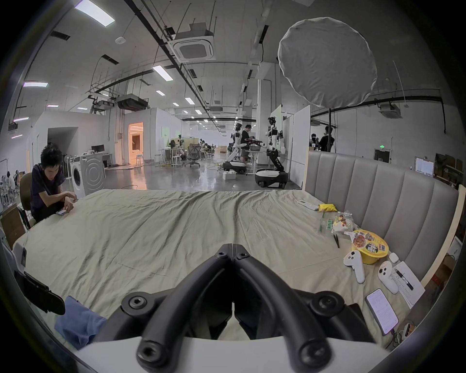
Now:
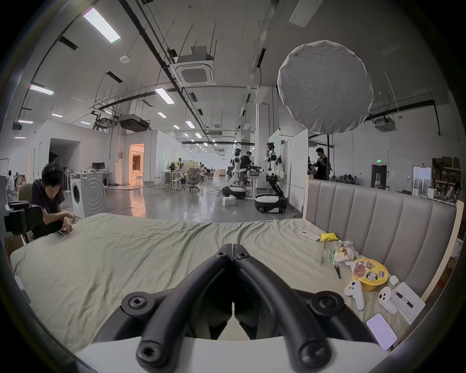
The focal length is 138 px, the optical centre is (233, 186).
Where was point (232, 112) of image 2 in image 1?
[233, 88]
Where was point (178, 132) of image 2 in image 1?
[177, 110]
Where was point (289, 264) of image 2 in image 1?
[287, 230]
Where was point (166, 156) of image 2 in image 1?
[166, 134]
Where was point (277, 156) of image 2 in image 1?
[278, 131]
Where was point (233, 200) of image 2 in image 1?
[234, 175]
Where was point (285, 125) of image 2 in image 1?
[287, 103]
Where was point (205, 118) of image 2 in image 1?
[206, 94]
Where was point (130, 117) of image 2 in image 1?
[128, 97]
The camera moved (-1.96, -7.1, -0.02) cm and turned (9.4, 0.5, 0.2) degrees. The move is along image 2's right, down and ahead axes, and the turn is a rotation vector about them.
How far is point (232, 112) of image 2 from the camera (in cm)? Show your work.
Same point in image 1: (233, 88)
Lens distortion: too large to triangulate
Estimated depth ≈ 685.3 cm
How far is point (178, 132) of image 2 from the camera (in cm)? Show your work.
Same point in image 1: (177, 110)
Lens distortion: too large to triangulate
Estimated depth ≈ 730.1 cm
